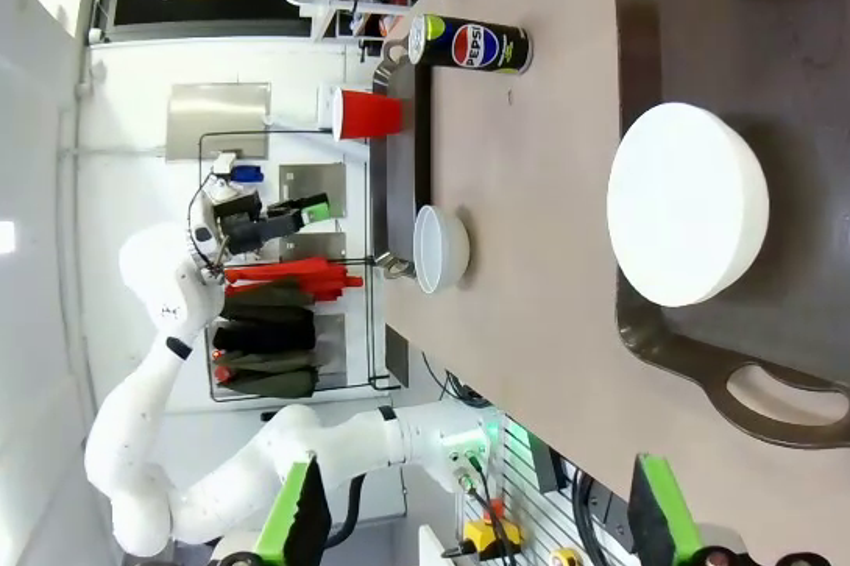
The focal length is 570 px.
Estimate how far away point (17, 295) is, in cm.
251.3
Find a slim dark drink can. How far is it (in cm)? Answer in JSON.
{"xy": [442, 41], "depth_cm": 48.5}
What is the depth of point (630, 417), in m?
0.426
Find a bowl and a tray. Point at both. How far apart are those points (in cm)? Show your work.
Bowl: pixel (439, 231), depth ≈ 71.5 cm
Tray: pixel (833, 72), depth ≈ 23.0 cm
Difference in the image plane ≈ 22.4 cm
Depth difference = 71.5 - 23.0 = 48.5 cm
Distance = √(difference in the image plane² + depth difference²) = √(22.4² + 48.5²) = 53.4 cm
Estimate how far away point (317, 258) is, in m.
4.100
